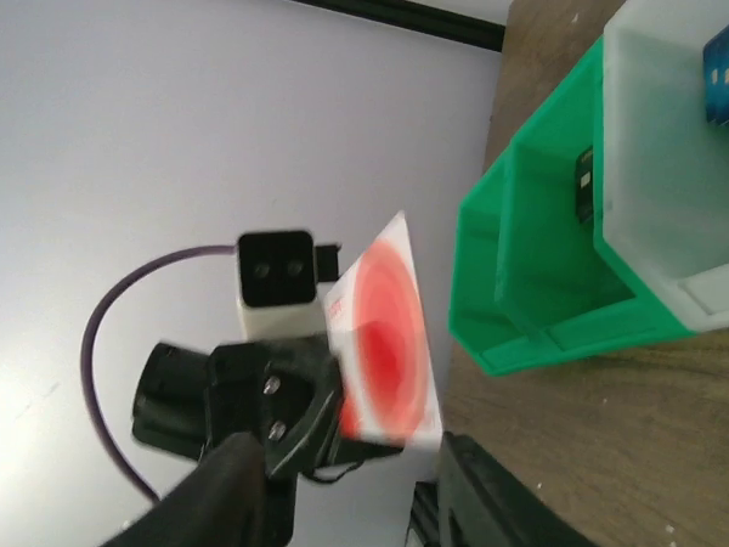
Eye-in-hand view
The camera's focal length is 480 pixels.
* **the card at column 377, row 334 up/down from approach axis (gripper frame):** Up 3 millimetres
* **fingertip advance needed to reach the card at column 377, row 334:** 46 millimetres
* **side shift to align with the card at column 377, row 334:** Right 7 millimetres
